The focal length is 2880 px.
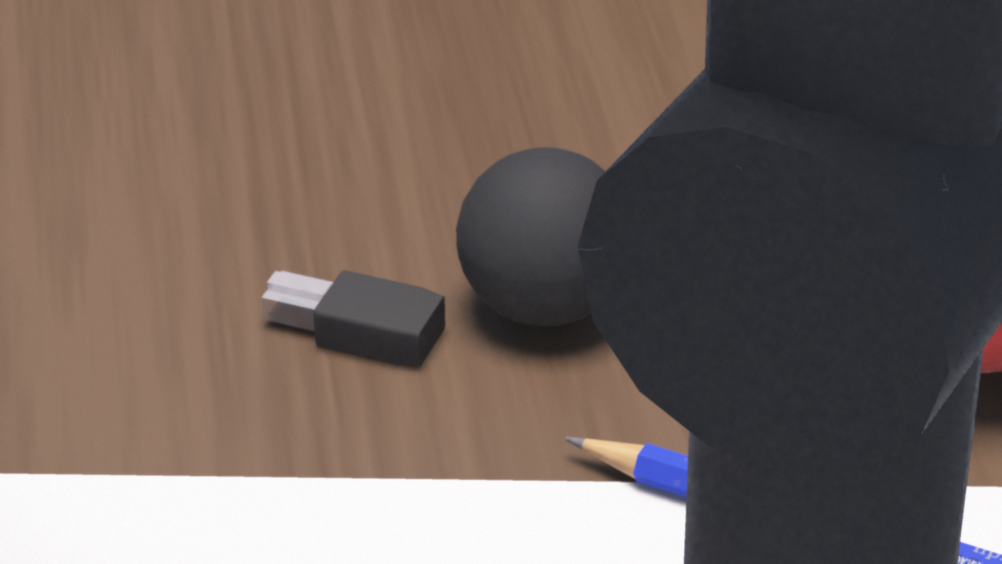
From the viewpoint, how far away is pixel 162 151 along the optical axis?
75.9 cm

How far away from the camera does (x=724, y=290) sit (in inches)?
17.04

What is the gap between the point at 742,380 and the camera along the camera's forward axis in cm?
44.1

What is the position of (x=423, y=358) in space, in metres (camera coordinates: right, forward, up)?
(-0.018, 0.684, -0.018)

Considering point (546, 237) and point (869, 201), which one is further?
point (546, 237)

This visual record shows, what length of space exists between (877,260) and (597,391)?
265mm

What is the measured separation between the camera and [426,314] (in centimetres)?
68.3

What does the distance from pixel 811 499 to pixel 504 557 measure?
6.93 inches

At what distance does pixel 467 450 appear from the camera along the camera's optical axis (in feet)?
2.163

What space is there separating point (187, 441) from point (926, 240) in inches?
11.24

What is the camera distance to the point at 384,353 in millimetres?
683

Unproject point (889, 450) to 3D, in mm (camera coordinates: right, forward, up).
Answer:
(58, 433, -25)

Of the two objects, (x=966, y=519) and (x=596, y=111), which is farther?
(x=596, y=111)

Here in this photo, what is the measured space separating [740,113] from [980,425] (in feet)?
0.867

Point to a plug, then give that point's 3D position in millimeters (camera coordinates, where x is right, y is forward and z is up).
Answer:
(359, 314), at (-33, 682, -8)

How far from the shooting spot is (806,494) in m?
0.461

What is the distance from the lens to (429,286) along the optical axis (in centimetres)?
71.0

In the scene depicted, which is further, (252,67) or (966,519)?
(252,67)
